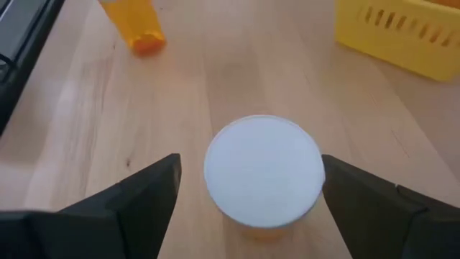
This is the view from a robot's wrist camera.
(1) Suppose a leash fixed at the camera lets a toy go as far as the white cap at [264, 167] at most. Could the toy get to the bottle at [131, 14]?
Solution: No.
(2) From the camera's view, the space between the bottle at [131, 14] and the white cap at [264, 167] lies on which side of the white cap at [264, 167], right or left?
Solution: Left.
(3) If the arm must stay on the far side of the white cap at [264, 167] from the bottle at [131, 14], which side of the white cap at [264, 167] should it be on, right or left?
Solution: Right.
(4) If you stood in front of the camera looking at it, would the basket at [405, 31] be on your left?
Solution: Yes.
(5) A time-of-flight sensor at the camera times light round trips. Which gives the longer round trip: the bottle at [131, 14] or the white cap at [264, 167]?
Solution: The bottle.
